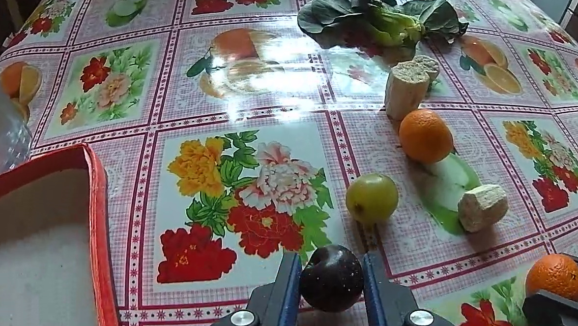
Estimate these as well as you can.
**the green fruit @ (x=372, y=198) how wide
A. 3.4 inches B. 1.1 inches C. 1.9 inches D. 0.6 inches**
B

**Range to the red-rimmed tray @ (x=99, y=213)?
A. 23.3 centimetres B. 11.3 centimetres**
B

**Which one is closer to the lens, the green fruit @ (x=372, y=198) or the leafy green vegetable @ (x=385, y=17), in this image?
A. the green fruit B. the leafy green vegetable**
A

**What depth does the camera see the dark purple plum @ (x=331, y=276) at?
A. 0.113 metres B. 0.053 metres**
A

